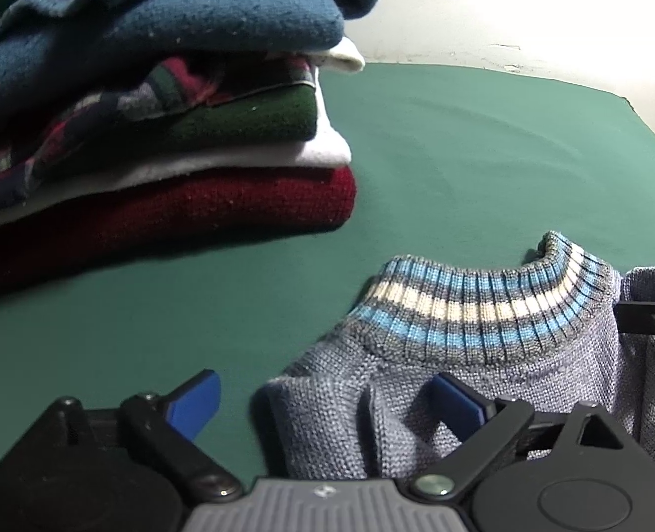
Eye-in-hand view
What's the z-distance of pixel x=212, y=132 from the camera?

145 millimetres

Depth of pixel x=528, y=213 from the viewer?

228 millimetres

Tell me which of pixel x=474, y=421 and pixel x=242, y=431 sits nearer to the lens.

pixel x=474, y=421

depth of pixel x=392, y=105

295 millimetres

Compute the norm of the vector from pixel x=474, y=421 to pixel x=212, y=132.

147 millimetres

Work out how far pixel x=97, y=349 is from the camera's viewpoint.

161 millimetres

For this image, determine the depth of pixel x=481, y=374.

151 millimetres

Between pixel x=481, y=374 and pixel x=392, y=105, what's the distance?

235 millimetres

